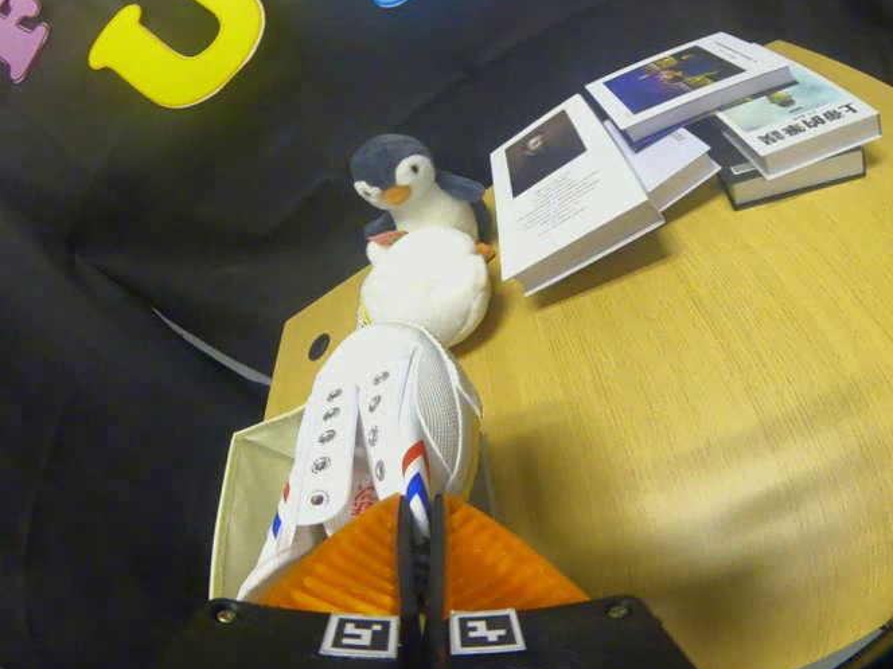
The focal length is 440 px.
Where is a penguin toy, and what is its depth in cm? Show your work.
Location: (429, 198)
Edge pixels: (363, 198), (482, 195)
Apparent size = √((482 - 363)² + (198 - 195)²) = 119 px
Actual size ≈ 14.7 cm
Depth = focal length × actual size / apparent size = 440 × 14.7 / 119 = 54.4 cm
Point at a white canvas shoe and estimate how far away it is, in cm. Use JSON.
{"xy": [387, 443], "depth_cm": 15.3}
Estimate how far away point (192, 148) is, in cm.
65.5
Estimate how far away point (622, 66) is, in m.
0.53
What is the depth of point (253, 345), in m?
1.06
